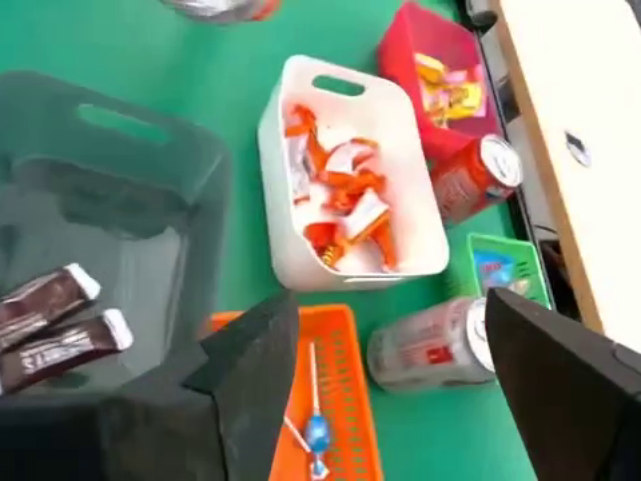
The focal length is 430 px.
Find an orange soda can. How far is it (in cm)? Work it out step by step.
Position in the image: (477, 178)
Edge pixels: (461, 149), (488, 204)
Span in the image = √((488 − 461)² + (204 − 149)²) = 61 px
Physical span ≈ 5.8 cm
Depth = focal length × physical span ÷ span in the image = 430 × 5.8 ÷ 61 = 40.9 cm
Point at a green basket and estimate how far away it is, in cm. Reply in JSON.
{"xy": [461, 273], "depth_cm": 44.4}
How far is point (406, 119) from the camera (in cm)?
42.7
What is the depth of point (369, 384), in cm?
38.3
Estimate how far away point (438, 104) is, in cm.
53.1
